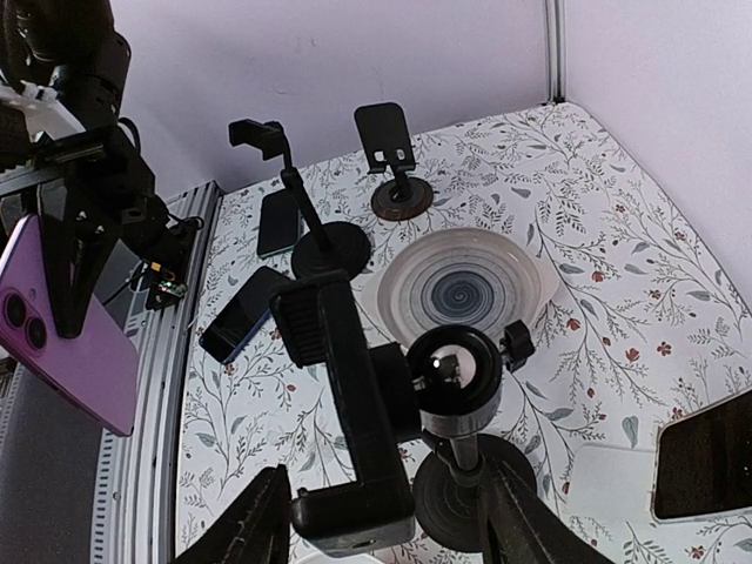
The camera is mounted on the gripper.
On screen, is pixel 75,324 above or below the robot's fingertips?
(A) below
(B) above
(B) above
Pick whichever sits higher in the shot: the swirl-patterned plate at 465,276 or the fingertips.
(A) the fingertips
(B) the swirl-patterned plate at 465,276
(B) the swirl-patterned plate at 465,276
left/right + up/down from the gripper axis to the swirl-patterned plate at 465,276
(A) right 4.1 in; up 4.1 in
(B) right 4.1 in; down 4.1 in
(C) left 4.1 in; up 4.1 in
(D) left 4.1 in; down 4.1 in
(B) right 4.1 in; down 4.1 in
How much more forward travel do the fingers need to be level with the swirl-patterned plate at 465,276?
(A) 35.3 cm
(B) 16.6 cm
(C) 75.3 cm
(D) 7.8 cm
(A) 35.3 cm
